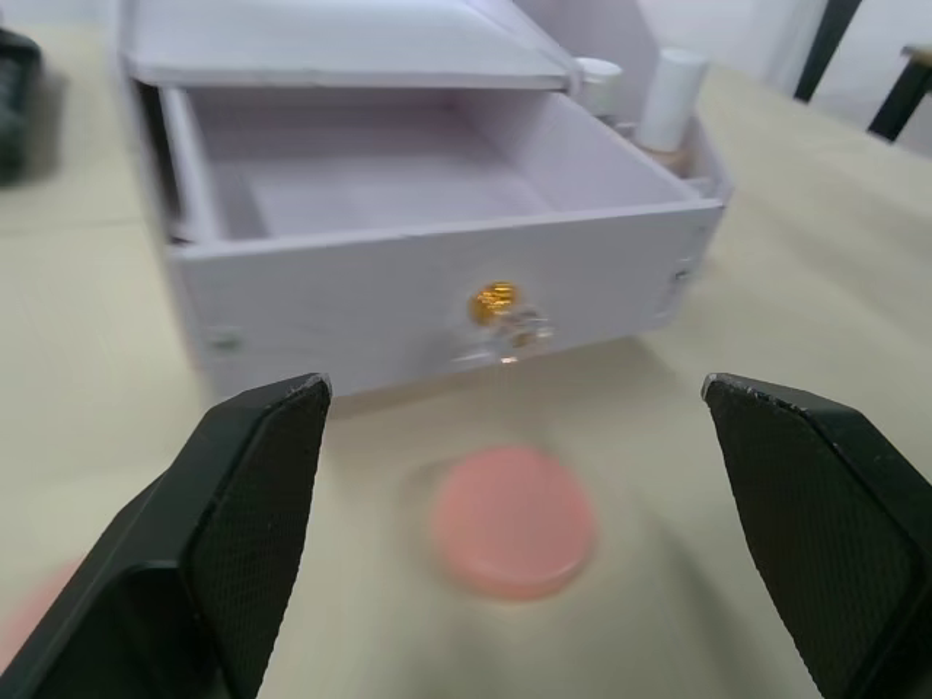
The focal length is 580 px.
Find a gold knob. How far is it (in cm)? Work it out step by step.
Location: (500, 297)
Edges: (472, 316), (514, 285)
Span in the image = sqrt((514 - 472)**2 + (316 - 285)**2) = 52 px
Real span ~ 1.5 cm
Depth = focal length * real span / span in the image = 580 * 1.5 / 52 = 16.7 cm
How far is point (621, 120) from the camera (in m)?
0.284
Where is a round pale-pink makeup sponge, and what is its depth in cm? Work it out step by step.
Location: (513, 523)
Edges: (431, 523), (594, 523)
Span in the image = 594 - 431 = 163 px
Real span ~ 6.0 cm
Depth = focal length * real span / span in the image = 580 * 6.0 / 163 = 21.3 cm
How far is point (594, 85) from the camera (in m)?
0.258
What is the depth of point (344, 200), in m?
0.239
